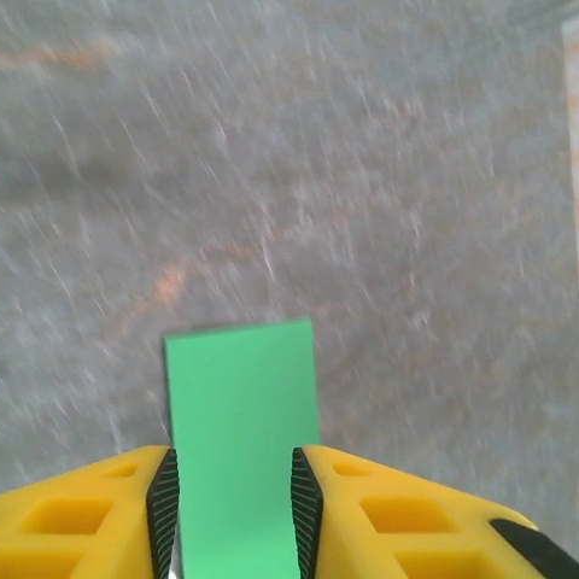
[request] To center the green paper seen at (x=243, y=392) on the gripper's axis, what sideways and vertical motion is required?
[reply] 0.004 m right / 0.075 m down.
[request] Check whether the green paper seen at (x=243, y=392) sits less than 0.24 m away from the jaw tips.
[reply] Yes.
